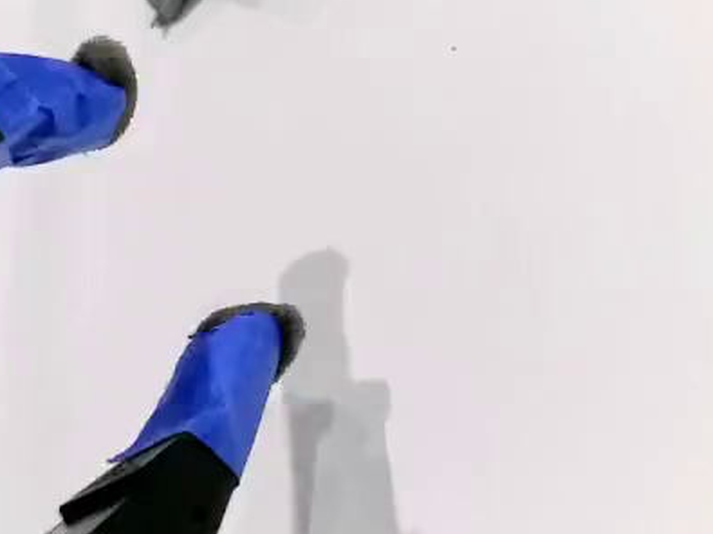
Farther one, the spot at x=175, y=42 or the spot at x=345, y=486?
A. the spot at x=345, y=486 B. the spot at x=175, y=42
B.
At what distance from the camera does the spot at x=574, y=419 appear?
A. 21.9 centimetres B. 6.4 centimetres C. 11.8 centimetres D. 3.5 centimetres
C.
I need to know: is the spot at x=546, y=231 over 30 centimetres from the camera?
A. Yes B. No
B.
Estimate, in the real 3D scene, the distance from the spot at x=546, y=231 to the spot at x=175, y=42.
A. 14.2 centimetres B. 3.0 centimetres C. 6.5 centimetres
A.
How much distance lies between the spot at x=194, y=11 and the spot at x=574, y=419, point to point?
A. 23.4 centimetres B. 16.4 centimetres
B.
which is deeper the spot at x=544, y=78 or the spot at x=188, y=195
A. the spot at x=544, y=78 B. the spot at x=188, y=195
B.
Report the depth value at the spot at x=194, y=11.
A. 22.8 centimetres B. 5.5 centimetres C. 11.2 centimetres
A.
